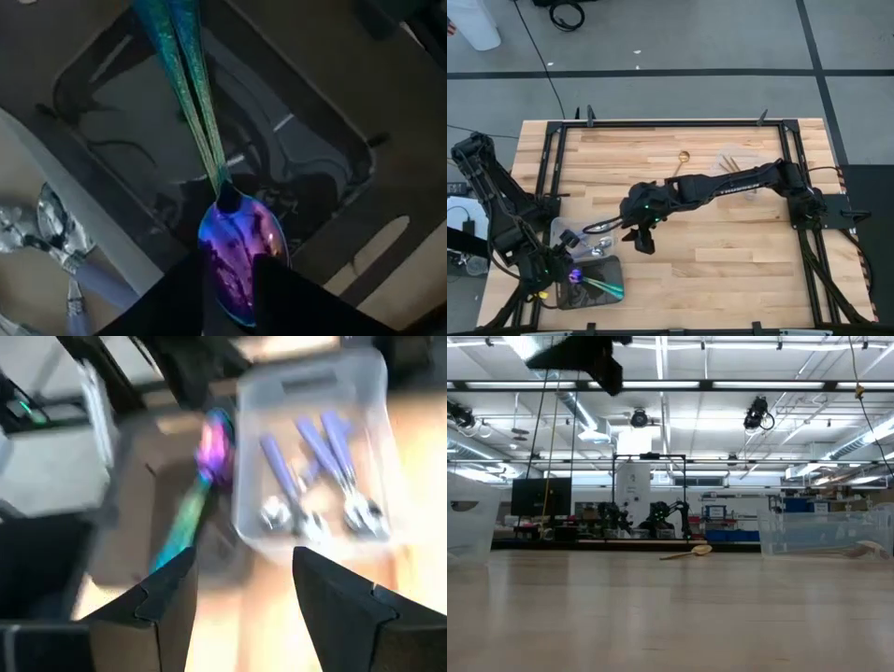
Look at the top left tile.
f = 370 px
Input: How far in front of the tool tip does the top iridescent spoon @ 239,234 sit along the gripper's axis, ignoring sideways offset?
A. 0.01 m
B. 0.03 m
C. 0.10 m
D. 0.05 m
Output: D.
